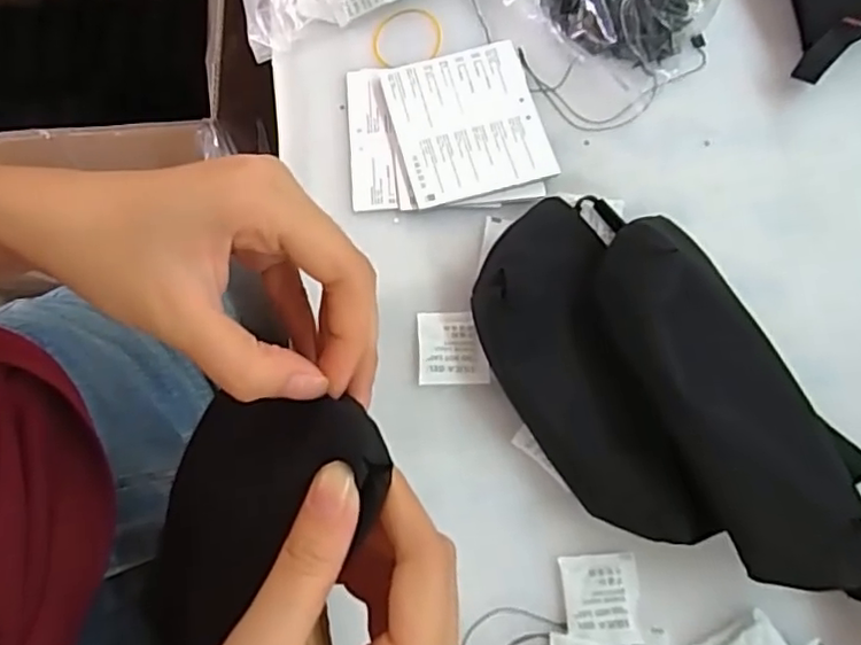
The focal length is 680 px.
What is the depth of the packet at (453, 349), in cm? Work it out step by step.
Opposite edges: (418, 372), (491, 372)
Real size ≈ 4.2 cm
Apparent size = 491 − 418 = 73 px
Distance = focal length × real size / apparent size = 680 × 4.2 / 73 = 39.1 cm
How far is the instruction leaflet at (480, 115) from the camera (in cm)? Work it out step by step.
Opposite edges: (396, 144), (536, 105)
Real size ≈ 9.3 cm
Apparent size = √((536 − 396)² + (144 − 105)²) = 145 px
Distance = focal length × real size / apparent size = 680 × 9.3 / 145 = 43.6 cm
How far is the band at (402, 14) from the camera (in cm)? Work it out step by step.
Opposite edges: (371, 37), (442, 37)
Real size ≈ 4.9 cm
Apparent size = 442 − 371 = 71 px
Distance = focal length × real size / apparent size = 680 × 4.9 / 71 = 46.9 cm
